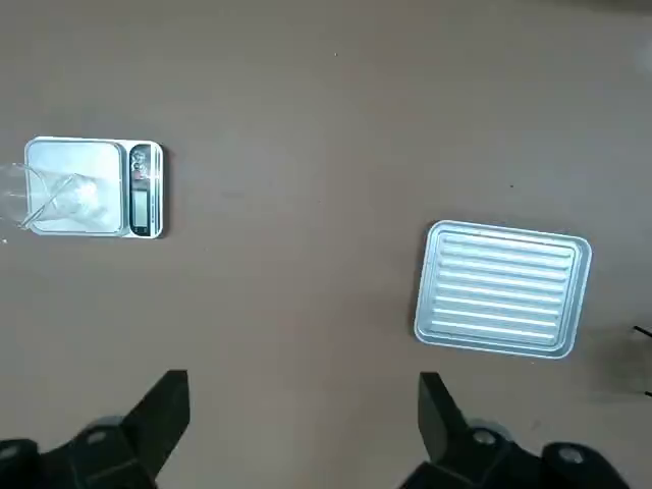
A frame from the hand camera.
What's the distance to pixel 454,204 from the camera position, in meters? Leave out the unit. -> 0.616
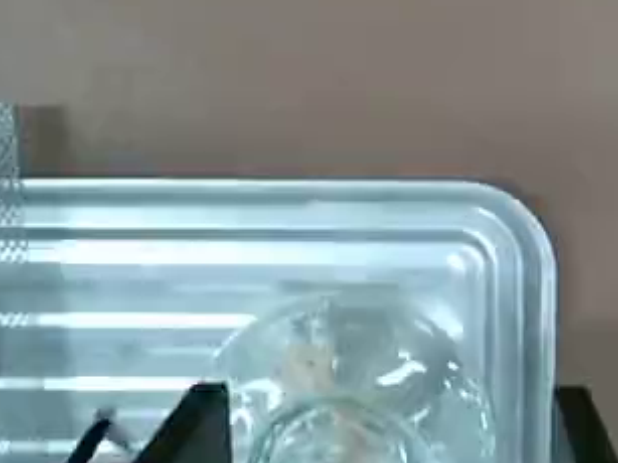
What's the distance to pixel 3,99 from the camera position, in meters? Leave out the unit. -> 0.249
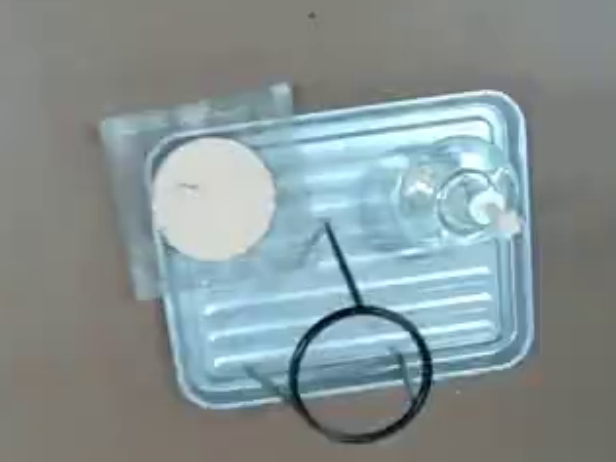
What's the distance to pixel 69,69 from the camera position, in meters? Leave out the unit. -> 0.501
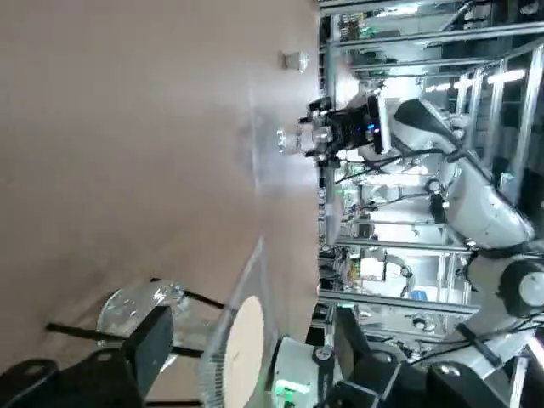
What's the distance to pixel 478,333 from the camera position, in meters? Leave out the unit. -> 0.719
